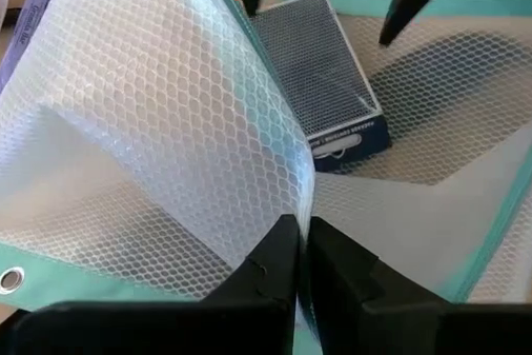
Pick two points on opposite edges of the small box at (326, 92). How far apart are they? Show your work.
Actual size ≈ 11.6 cm
Edges: (283, 2), (358, 159)
Size in pixels = √((358 - 283)² + (159 - 2)²) = 174 px
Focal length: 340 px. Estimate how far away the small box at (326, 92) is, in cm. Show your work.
Distance = focal length · actual size / size in pixels = 340 · 11.6 / 174 = 22.7 cm
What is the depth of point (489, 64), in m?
0.224
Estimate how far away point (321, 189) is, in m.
0.207
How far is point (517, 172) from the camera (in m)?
0.208
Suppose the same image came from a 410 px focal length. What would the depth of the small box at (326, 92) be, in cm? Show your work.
Distance = focal length · actual size / size in pixels = 410 · 11.6 / 174 = 27.3 cm
